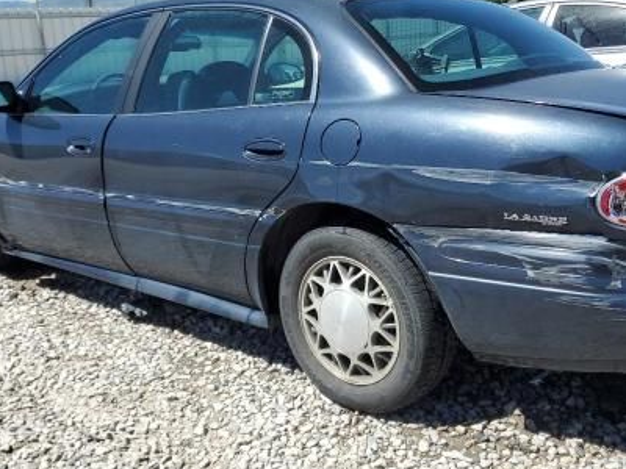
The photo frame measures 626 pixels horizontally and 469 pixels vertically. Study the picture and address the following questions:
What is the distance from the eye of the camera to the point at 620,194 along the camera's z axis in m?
2.20

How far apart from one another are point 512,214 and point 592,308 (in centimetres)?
37

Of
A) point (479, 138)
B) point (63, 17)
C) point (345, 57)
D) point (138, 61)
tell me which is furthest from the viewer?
point (63, 17)

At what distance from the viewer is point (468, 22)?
10.8 feet

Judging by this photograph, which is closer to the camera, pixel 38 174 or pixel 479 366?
pixel 479 366

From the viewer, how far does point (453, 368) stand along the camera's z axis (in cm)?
328

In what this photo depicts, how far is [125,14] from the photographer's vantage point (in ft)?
12.7

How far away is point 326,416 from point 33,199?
2040 millimetres

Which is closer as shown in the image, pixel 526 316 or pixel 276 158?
pixel 526 316

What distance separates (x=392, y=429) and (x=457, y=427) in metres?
0.24

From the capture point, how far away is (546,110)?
7.79ft

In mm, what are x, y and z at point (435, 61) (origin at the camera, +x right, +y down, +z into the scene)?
(466, -656, 2905)

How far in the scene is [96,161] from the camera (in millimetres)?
3689

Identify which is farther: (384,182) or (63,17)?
(63,17)

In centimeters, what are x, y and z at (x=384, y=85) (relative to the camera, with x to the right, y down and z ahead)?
(25, -53, 274)

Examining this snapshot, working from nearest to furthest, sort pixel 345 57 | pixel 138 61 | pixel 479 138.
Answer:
pixel 479 138
pixel 345 57
pixel 138 61

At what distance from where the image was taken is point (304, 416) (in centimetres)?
304

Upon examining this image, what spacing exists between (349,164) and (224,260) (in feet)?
2.60

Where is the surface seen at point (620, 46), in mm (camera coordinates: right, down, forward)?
(2416, -1482, 5930)

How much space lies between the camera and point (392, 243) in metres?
2.77

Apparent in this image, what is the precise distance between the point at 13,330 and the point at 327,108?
7.29 feet

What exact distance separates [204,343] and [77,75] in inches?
61.0

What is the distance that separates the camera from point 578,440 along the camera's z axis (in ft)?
8.93
